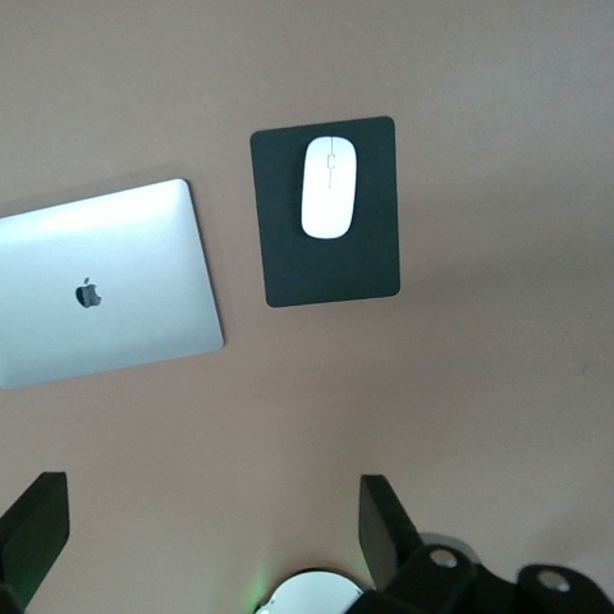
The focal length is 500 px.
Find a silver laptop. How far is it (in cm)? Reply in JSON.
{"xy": [88, 287], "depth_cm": 60.7}
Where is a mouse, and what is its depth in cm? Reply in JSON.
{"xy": [330, 166], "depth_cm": 54.7}
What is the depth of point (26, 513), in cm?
12.3
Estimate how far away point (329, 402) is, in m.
0.65
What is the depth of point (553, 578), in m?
0.10
